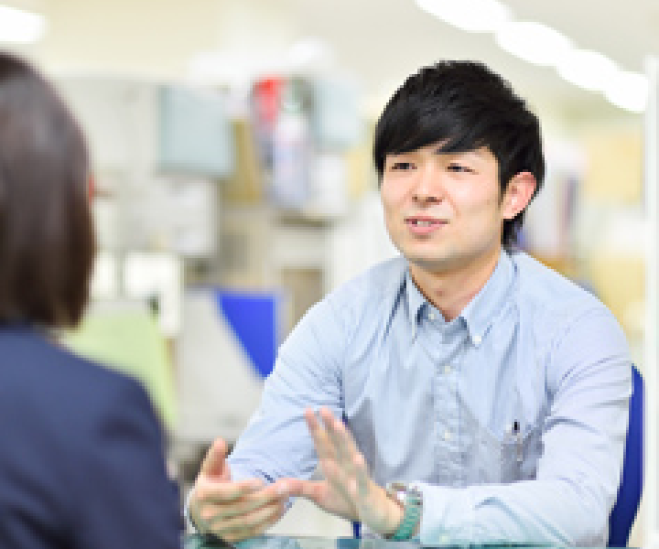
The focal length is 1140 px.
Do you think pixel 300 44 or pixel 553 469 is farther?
pixel 300 44

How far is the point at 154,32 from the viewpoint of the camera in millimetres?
6637

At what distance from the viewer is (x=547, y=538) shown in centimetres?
123

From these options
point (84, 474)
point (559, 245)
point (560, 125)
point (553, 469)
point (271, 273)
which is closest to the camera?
point (84, 474)

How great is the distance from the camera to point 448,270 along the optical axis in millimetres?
1562

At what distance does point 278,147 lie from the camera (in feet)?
12.2

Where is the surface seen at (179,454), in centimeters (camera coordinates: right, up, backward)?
(-46, -55, -347)

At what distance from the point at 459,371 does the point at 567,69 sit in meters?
8.55

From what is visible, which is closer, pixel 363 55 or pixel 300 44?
pixel 300 44

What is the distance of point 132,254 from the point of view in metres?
3.46

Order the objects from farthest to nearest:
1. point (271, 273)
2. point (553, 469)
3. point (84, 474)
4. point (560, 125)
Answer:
point (560, 125), point (271, 273), point (553, 469), point (84, 474)

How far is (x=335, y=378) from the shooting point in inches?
60.7

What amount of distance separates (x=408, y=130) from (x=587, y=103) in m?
10.5

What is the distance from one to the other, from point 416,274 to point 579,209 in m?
3.76

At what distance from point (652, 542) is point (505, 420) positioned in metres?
0.45

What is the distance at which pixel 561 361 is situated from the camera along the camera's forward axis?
4.67 ft

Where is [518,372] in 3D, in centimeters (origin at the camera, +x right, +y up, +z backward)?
(24, -13, -147)

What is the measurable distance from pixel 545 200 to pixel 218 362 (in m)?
2.13

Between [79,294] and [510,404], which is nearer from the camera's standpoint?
[79,294]

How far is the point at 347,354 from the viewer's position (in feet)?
5.05

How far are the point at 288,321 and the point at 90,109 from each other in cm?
90

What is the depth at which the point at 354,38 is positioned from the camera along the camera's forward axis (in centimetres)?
852

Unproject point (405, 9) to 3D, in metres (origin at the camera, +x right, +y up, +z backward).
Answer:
(0.51, 1.77, -7.58)
